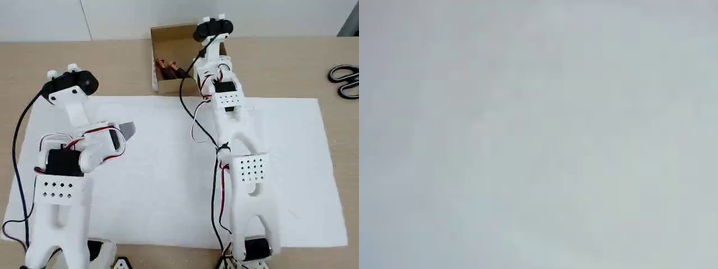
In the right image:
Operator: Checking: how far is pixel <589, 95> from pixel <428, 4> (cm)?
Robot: About 7.8cm apart.
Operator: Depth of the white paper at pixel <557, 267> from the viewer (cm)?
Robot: That's 23.2cm.
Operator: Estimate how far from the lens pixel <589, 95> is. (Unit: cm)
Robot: 24.0cm, roughly.
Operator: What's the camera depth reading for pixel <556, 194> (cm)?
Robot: Maybe 23.4cm.
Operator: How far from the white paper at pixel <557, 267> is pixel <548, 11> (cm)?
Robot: About 11.1cm, straight-line.
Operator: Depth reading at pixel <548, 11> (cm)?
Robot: The camera is 23.9cm from pixel <548, 11>.
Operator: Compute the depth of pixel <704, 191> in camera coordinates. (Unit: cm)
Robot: Roughly 24.8cm from the viewpoint.
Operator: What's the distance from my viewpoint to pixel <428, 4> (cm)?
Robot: About 22.9cm from the camera.
